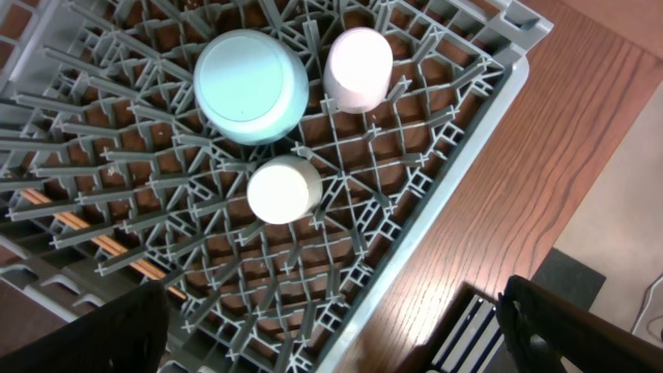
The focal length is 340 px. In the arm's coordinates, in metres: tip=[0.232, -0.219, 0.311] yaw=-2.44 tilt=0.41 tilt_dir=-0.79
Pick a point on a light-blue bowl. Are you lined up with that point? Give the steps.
Light-blue bowl: at (250, 74)
Where the gripper would land: (338, 208)
Gap right in the picture ≈ -0.084 m
Gap up in the picture ≈ 0.134 m
Picture right, in the arm's axes = (cos(yaw), sin(yaw)) = (cos(-2.44), sin(-2.44)) = (-0.764, -0.645)
Picture up, in the arm's axes = (-sin(yaw), cos(yaw)) = (0.645, -0.764)
Move = gap right · picture right + gap up · picture up = -0.084 · (-0.764, -0.645) + 0.134 · (0.645, -0.764) = (0.151, -0.048) m
Target = tip + move = (0.232, -0.219) + (0.151, -0.048) = (0.383, -0.267) m
Distance to move = √(0.151² + (-0.048)²) = 0.158 m
Lined up (within 0.02 m)? 0.158 ≥ 0.02, so no
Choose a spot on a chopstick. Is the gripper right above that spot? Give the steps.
Chopstick: at (111, 247)
Where the gripper would land: (338, 208)
Gap right in the picture ≈ -0.282 m
Gap up in the picture ≈ -0.051 m
Picture right, in the arm's axes = (cos(yaw), sin(yaw)) = (cos(-2.44), sin(-2.44)) = (-0.764, -0.645)
Picture up, in the arm's axes = (-sin(yaw), cos(yaw)) = (0.645, -0.764)
Move = gap right · picture right + gap up · picture up = -0.282 · (-0.764, -0.645) + (-0.051) · (0.645, -0.764) = (0.183, 0.221) m
Target = tip + move = (0.232, -0.219) + (0.183, 0.221) = (0.415, 0.002) m
Distance to move = √(0.183² + 0.221²) = 0.287 m
Lined up (within 0.02 m)? 0.287 ≥ 0.02, so no
